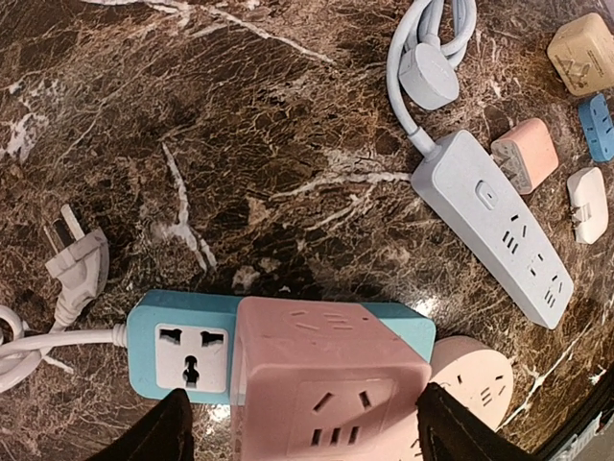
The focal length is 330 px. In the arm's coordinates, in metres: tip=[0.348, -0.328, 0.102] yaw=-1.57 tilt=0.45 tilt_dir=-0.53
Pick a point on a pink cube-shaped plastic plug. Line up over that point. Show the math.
Pink cube-shaped plastic plug: pixel (327, 386)
Going straight down, the gripper lands at: (306, 406)
Offset right in the image ≈ 0.004 m
Offset up in the image ≈ 0.011 m
Image right, in the arm's axes = (cos(yaw), sin(yaw)) = (cos(-1.57), sin(-1.57)) = (0.001, -1.000)
Image up, in the arm's axes = (-sin(yaw), cos(yaw)) = (1.000, 0.001)
Move = offset right × image right + offset up × image up = 0.004 × (0.001, -1.000) + 0.011 × (1.000, 0.001) = (0.011, -0.004) m
Goal = tip + move = (0.348, -0.328) + (0.011, -0.004) = (0.359, -0.332) m
Length of the move = √(0.011² + (-0.004)²) = 0.012 m
Lined up before moving (within 0.02 m)? 0.012 < 0.02, so yes
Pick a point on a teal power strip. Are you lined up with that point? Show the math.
Teal power strip: pixel (212, 312)
Going straight down, the gripper lands at: (306, 406)
Offset right in the image ≈ -0.029 m
Offset up in the image ≈ 0.018 m
Image right, in the arm's axes = (cos(yaw), sin(yaw)) = (cos(-1.57), sin(-1.57)) = (0.001, -1.000)
Image up, in the arm's axes = (-sin(yaw), cos(yaw)) = (1.000, 0.001)
Move = offset right × image right + offset up × image up = -0.029 × (0.001, -1.000) + 0.018 × (1.000, 0.001) = (0.018, 0.029) m
Goal = tip + move = (0.348, -0.328) + (0.018, 0.029) = (0.366, -0.299) m
Length of the move = √(0.018² + 0.029²) = 0.034 m
Lined up (within 0.02 m)? 0.034 ≥ 0.02, so no
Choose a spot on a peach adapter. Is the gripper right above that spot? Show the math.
Peach adapter: pixel (525, 153)
Going straight down, the gripper lands at: (306, 406)
Offset right in the image ≈ 0.164 m
Offset up in the image ≈ 0.100 m
Image right, in the arm's axes = (cos(yaw), sin(yaw)) = (cos(-1.57), sin(-1.57)) = (0.001, -1.000)
Image up, in the arm's axes = (-sin(yaw), cos(yaw)) = (1.000, 0.001)
Move = offset right × image right + offset up × image up = 0.164 × (0.001, -1.000) + 0.100 × (1.000, 0.001) = (0.100, -0.164) m
Goal = tip + move = (0.348, -0.328) + (0.100, -0.164) = (0.448, -0.492) m
Length of the move = √(0.100² + (-0.164)²) = 0.192 m
Lined up (within 0.02 m)? 0.192 ≥ 0.02, so no
